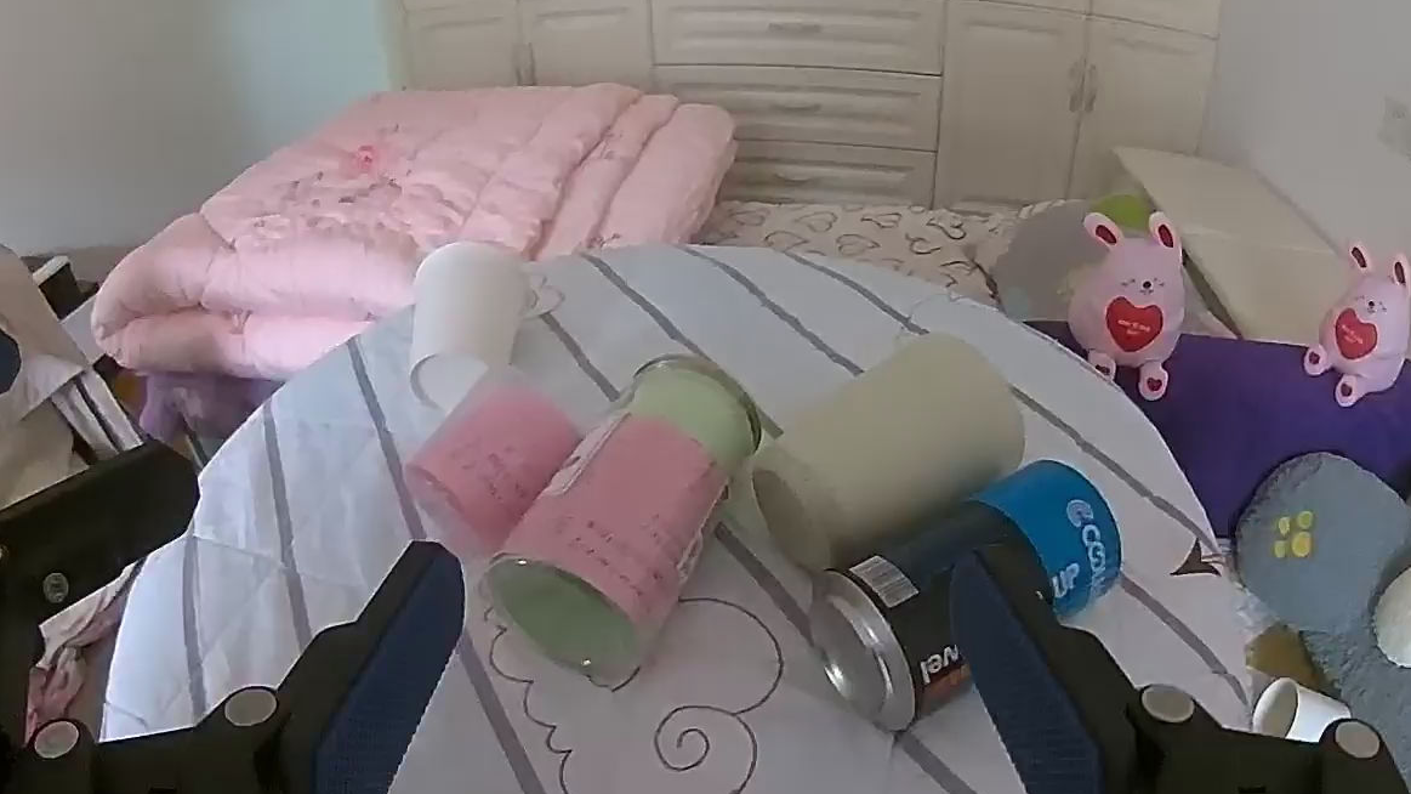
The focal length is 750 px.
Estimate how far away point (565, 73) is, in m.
2.012
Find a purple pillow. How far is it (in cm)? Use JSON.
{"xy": [1239, 412], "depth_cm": 60.6}
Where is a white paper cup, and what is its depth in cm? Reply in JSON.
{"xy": [471, 287], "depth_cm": 40.6}
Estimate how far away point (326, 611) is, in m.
0.290
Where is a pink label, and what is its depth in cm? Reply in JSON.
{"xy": [626, 511], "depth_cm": 26.4}
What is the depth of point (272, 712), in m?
0.070
